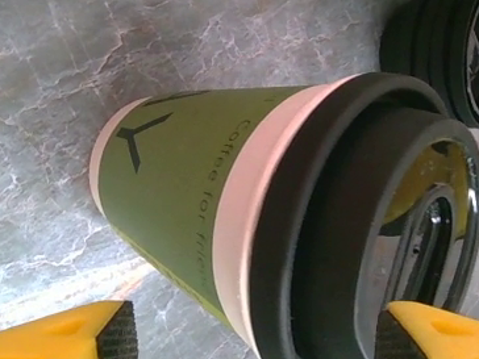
If I put my fingers on the right side of the black lid near (361, 224), from the camera's view, are they between the black lid near (361, 224) and the green cup near (190, 197)?
a. no
b. yes
a
Would the black lid near (361, 224) have to shift left in the image to move horizontally toward the green cup near (190, 197)?
a. yes
b. no
a
